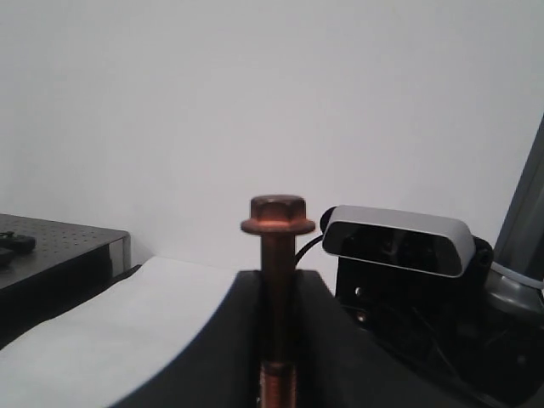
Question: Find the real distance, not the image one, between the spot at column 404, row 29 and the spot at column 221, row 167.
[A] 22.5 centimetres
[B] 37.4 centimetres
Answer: [B] 37.4 centimetres

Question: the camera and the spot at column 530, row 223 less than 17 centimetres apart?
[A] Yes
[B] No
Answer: [B] No

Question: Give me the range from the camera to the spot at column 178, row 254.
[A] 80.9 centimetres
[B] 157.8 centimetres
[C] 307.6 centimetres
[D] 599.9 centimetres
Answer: [A] 80.9 centimetres

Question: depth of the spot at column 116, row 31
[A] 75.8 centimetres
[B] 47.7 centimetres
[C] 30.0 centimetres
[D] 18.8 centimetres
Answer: [A] 75.8 centimetres

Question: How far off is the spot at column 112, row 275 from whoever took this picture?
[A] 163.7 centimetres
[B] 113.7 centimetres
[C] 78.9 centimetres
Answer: [C] 78.9 centimetres

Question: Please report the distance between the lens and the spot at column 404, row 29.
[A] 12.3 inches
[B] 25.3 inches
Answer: [B] 25.3 inches

